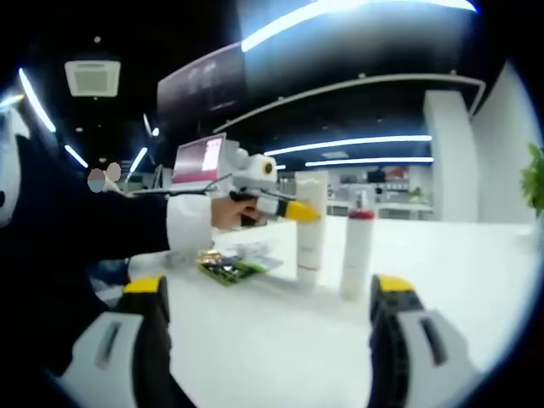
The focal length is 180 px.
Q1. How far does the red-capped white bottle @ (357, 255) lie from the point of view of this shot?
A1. The depth is 0.214 m.

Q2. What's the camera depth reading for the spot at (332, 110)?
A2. The camera is 3.206 m from the spot at (332, 110).

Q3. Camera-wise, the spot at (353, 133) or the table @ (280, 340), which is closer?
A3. Should be the table @ (280, 340).

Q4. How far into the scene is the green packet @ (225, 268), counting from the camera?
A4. I'd estimate 0.341 m.

